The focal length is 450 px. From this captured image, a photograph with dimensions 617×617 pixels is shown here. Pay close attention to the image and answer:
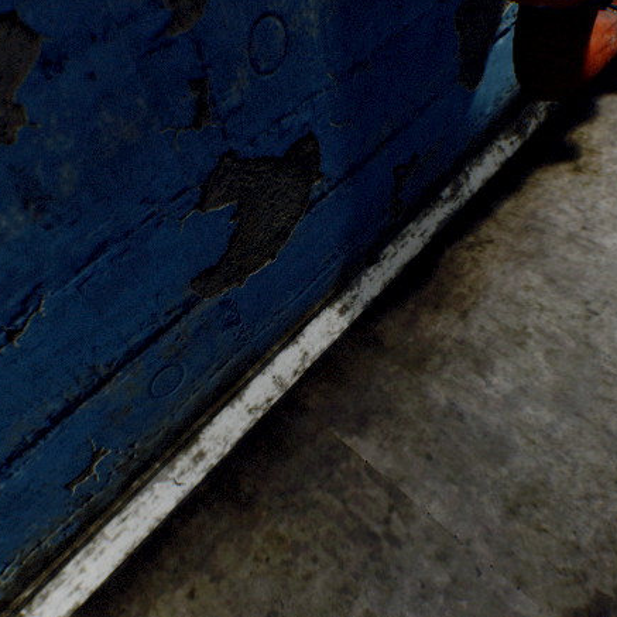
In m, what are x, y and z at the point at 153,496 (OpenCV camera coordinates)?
(-0.50, 0.60, 1.41)

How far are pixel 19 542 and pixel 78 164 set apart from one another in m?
0.99

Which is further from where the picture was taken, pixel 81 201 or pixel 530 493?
pixel 530 493

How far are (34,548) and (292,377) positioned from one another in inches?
36.2

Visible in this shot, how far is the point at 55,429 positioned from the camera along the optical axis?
1.02 meters

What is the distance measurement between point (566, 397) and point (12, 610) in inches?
70.3

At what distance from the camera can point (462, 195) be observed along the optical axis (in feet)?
6.70

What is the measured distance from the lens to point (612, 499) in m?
1.38

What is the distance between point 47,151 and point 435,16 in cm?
117

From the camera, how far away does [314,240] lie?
1.45m

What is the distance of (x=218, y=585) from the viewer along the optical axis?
1348 millimetres

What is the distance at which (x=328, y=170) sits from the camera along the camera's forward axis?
4.29 ft

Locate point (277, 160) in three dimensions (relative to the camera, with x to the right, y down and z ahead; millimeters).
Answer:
(-81, -373, 1122)

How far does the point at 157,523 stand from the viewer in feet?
4.68

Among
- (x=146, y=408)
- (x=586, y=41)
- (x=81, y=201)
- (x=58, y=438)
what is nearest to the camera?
(x=81, y=201)

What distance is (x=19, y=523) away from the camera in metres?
1.08

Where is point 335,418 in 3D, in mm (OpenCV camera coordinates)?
(87, 382, 1600)

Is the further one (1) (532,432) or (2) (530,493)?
(1) (532,432)

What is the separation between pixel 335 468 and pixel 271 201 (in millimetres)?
886

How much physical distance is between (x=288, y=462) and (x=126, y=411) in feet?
1.97

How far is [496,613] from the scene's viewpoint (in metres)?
1.25

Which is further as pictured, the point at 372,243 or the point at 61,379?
the point at 372,243

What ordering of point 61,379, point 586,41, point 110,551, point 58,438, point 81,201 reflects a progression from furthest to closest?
point 586,41 > point 110,551 > point 58,438 > point 61,379 > point 81,201
